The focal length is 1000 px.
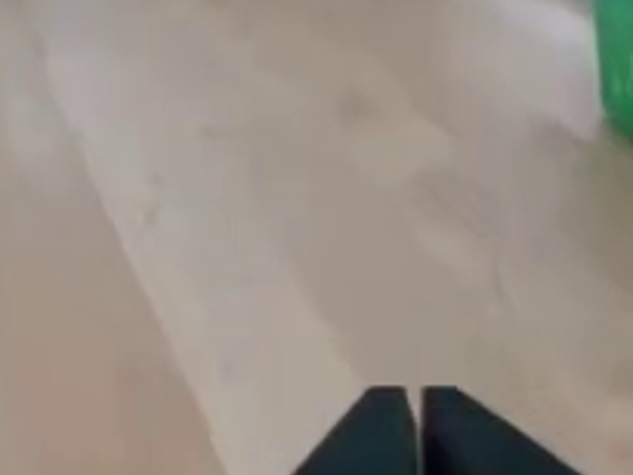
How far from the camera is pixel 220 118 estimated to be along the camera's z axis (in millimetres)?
420

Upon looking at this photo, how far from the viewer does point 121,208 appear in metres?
0.360

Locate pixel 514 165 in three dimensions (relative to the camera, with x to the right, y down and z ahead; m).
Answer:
(0.076, -0.028, 0.388)

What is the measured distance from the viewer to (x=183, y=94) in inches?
17.31

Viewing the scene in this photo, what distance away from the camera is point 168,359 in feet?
0.950

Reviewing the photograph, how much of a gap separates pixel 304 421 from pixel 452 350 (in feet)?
0.173

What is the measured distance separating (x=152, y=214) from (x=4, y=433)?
112 mm

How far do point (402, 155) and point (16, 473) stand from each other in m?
0.200

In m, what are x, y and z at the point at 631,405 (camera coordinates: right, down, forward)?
(0.086, 0.046, 0.274)

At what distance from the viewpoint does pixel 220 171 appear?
0.382 meters

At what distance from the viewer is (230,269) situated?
0.327m

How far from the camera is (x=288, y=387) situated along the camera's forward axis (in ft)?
0.921

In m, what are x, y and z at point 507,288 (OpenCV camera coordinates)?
(0.061, 0.016, 0.320)

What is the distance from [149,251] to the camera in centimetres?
33.7

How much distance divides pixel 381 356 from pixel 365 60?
21.4cm

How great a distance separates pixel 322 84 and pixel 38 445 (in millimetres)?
235

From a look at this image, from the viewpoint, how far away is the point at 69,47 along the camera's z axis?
0.482 m
